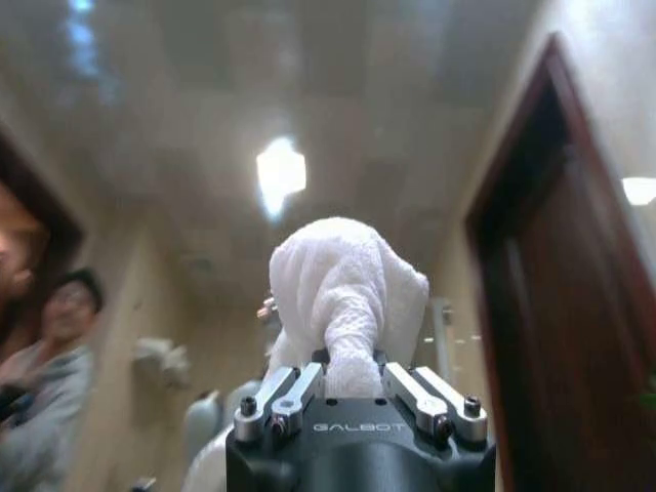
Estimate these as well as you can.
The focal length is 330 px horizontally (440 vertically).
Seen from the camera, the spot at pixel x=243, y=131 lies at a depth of 1.5 m.
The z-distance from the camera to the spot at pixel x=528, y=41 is 1.2 m.
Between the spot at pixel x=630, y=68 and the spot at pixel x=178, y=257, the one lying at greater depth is the spot at pixel x=178, y=257.
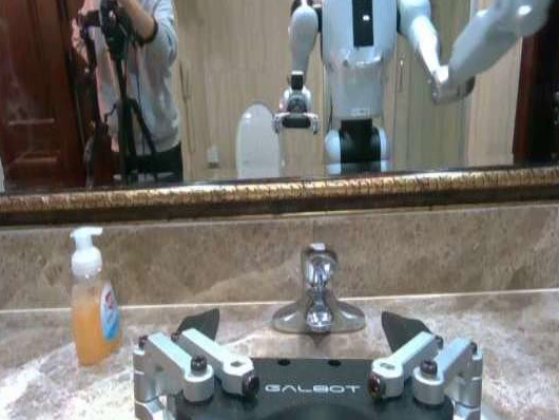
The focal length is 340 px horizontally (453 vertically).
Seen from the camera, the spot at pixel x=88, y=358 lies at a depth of 0.5 m.
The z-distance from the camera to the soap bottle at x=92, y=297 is 0.5 m.
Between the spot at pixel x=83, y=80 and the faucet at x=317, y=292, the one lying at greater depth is the spot at pixel x=83, y=80.
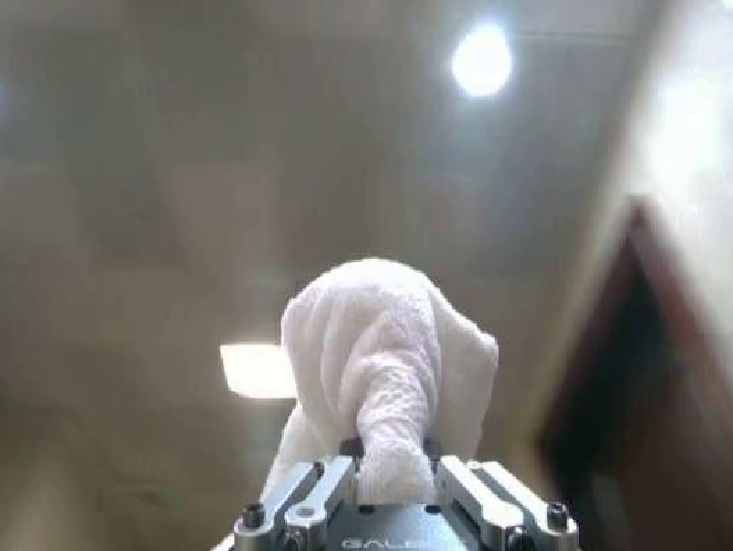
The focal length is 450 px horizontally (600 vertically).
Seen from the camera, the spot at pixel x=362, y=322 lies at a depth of 0.2 m.
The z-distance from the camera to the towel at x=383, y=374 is 0.2 m.
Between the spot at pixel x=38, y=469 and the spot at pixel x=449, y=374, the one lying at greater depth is the spot at pixel x=38, y=469.
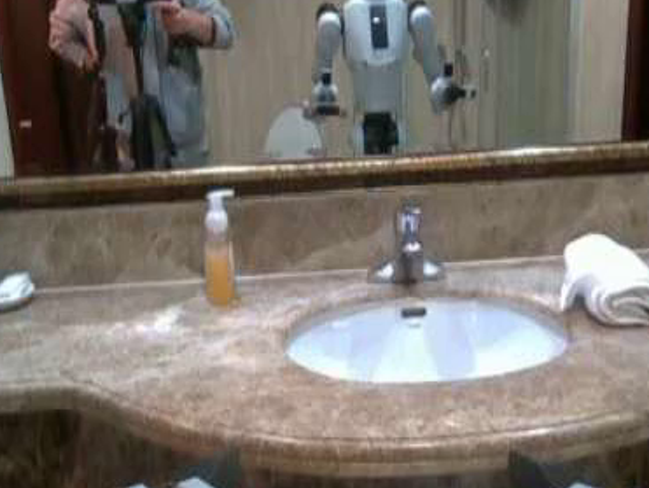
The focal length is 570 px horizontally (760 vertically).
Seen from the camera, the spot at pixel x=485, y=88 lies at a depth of 3.0 m.
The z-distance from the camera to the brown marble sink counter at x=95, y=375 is 0.8 m.
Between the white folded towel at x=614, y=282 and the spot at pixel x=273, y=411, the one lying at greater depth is the white folded towel at x=614, y=282.
